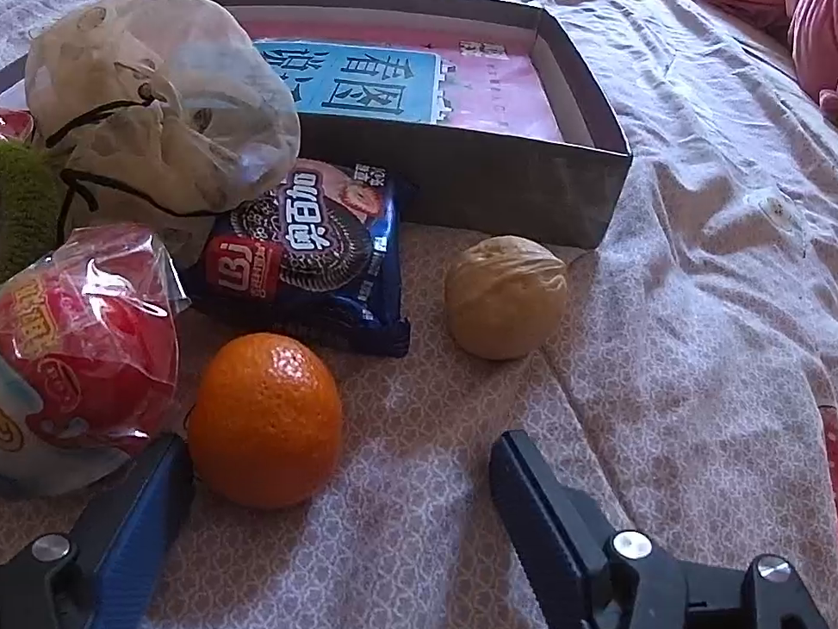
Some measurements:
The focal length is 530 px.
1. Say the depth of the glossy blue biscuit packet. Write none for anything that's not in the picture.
0.14 meters.
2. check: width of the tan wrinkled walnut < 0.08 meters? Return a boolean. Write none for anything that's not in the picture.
True
